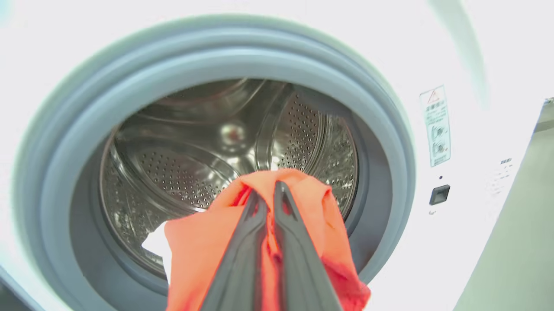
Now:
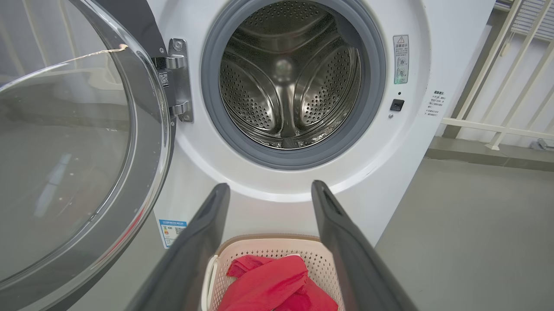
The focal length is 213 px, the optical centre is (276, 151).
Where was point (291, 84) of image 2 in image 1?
[250, 150]
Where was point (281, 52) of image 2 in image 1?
[222, 116]
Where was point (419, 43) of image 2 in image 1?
[464, 93]
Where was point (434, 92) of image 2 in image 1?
[500, 163]
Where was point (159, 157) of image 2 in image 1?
out of view
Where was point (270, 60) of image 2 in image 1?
[212, 130]
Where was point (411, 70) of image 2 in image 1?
[456, 138]
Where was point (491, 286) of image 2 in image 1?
out of view
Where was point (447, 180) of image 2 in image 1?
hidden
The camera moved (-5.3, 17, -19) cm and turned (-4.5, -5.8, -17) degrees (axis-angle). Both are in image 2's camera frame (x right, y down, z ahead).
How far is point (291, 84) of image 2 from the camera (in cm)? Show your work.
In image 1: (250, 150)
Lens distortion: small
Without the rotation = (250, 150) rotated by (4.5, 5.8, 17) degrees = (275, 129)
Disparity in y = 129 - 84 = 45 px
Pixels from centre = 129 - 151 = -22 px
Depth = (focal length * move down - pixels from centre * move ahead) / disparity = (213 * 17 - (-22) * (-19)) / 45 = (3621 - 418) / 45 = 3203 / 45 = 71.2 cm
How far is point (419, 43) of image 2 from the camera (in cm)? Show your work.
In image 1: (464, 93)
Lens distortion: too large to triangulate
Estimated depth: about 34.4 cm
